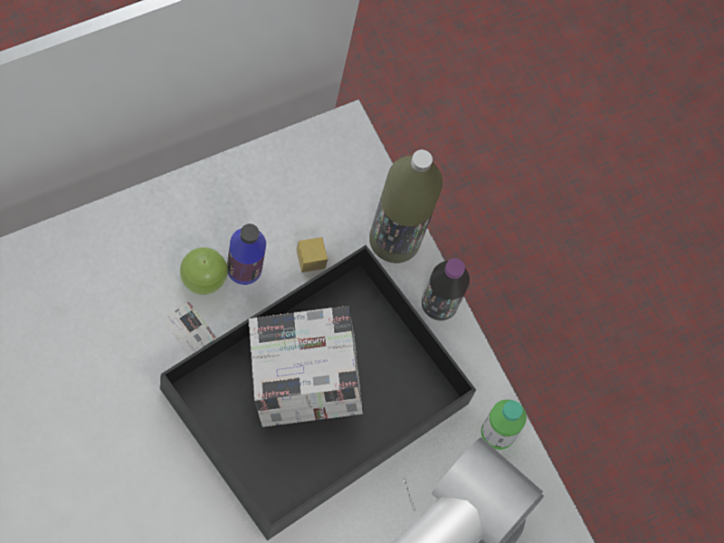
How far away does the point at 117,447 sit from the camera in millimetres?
2855

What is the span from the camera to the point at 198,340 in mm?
2938

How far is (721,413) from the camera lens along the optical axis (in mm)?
3768

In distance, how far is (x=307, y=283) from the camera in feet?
9.57

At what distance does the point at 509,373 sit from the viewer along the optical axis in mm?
3746

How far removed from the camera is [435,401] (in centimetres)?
294.4

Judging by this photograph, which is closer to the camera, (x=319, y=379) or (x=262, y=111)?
(x=319, y=379)

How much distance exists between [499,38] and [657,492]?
1.07 m

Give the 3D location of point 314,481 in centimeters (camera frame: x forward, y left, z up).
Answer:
(286.9, 7.5, -33.3)

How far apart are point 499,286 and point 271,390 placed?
1125 mm

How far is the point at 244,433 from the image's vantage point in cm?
288.5

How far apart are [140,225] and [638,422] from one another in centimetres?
125.2

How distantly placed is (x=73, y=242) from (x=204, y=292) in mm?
237

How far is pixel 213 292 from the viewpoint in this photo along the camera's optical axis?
2943mm

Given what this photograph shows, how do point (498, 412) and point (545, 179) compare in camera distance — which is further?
point (545, 179)

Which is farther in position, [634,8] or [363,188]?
[634,8]

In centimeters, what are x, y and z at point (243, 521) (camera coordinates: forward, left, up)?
(283.4, 18.4, -39.1)
